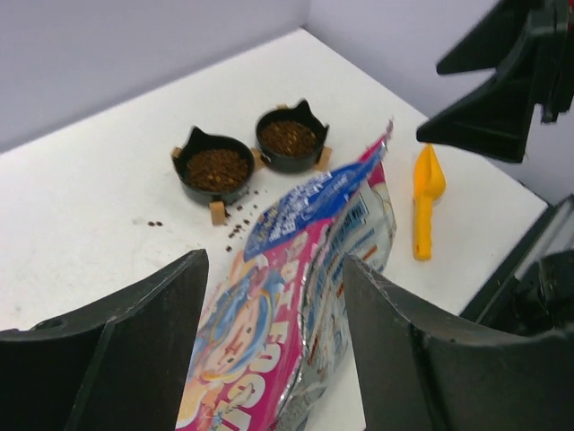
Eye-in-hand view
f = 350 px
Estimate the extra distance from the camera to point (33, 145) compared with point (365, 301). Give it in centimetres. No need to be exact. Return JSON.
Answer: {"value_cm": 51}
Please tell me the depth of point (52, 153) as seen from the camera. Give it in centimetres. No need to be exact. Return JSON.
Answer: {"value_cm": 61}
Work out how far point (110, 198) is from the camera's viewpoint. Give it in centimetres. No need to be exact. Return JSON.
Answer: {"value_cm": 58}
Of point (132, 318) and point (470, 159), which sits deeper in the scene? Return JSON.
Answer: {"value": "point (470, 159)"}
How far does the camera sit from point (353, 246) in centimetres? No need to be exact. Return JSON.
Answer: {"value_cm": 33}
